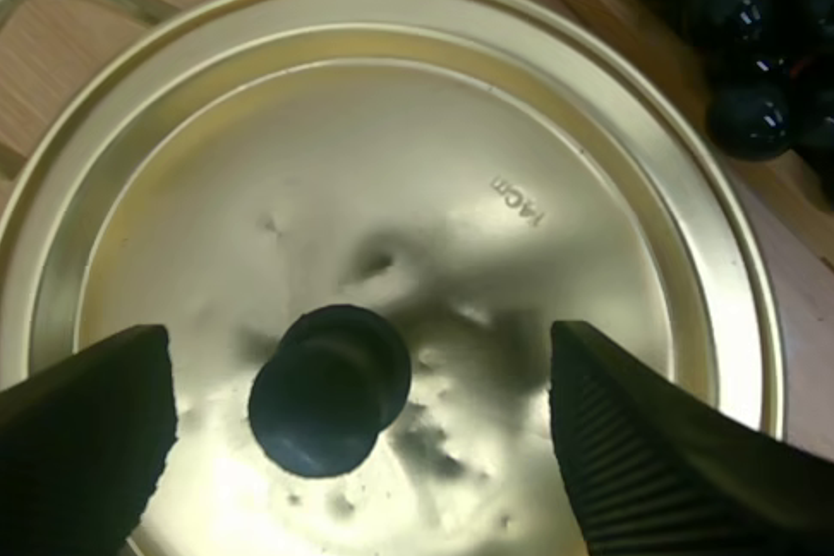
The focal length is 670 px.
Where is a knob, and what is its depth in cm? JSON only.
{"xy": [328, 390], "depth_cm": 11.3}
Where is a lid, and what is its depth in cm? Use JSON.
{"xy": [419, 182], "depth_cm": 14.3}
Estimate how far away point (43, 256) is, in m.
0.15
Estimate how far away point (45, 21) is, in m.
0.23
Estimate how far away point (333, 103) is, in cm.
14.8
